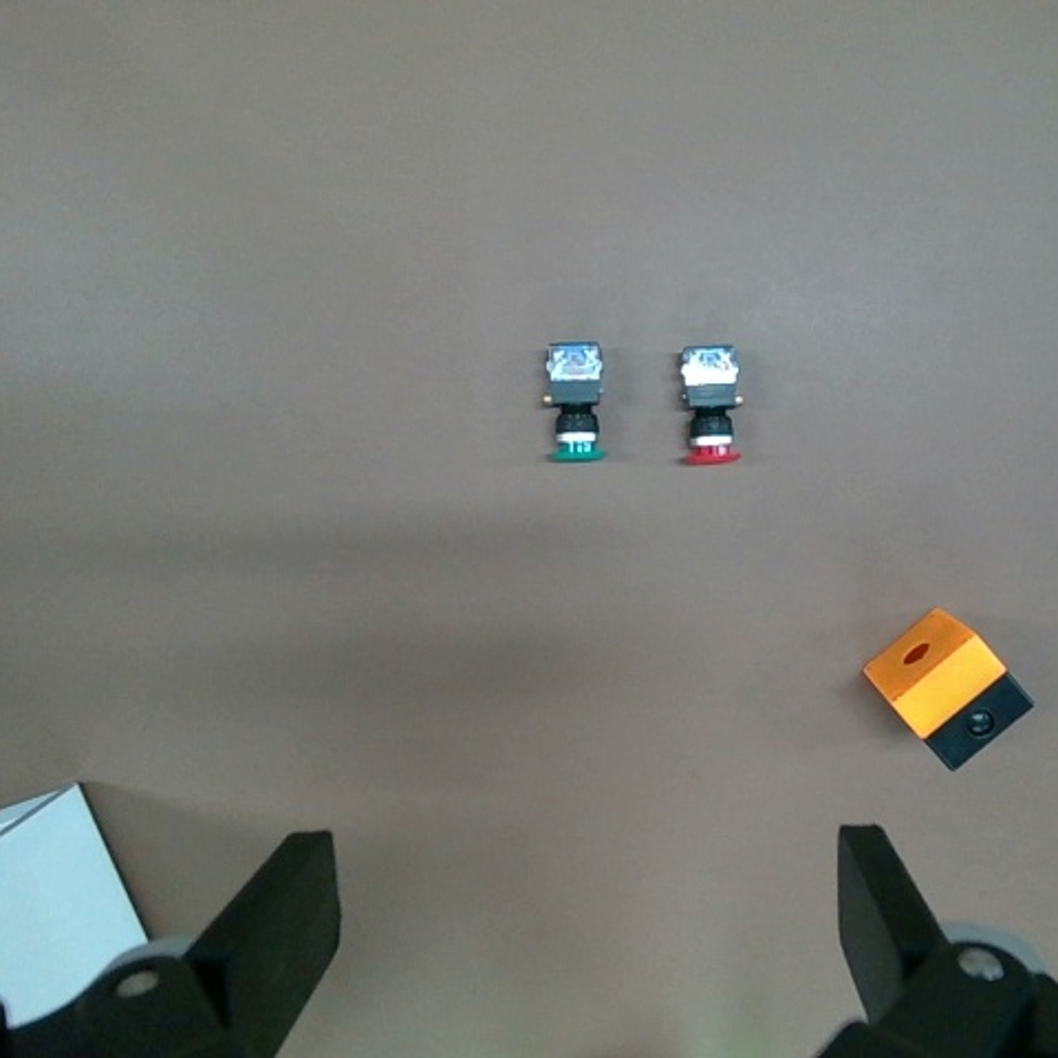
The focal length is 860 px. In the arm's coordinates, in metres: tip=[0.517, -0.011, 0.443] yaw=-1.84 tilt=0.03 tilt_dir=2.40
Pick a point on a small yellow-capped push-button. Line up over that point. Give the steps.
Small yellow-capped push-button: at (940, 677)
Going straight down, the gripper lands at: (631, 527)
Offset right in the image ≈ 0.199 m
Offset up in the image ≈ -0.090 m
Image right, in the arm's axes = (cos(yaw), sin(yaw)) = (cos(-1.84), sin(-1.84)) = (-0.266, -0.964)
Image up, in the arm's axes = (-sin(yaw), cos(yaw)) = (0.964, -0.266)
Move = offset right × image right + offset up × image up = 0.199 × (-0.266, -0.964) + (-0.090) × (0.964, -0.266) = (-0.140, -0.168) m
Goal = tip + move = (0.517, -0.011) + (-0.140, -0.168) = (0.377, -0.179) m
Distance to move = √((-0.140)² + (-0.168)²) = 0.219 m
Lined up already (within 0.02 m)? 0.219 ≥ 0.02, so no
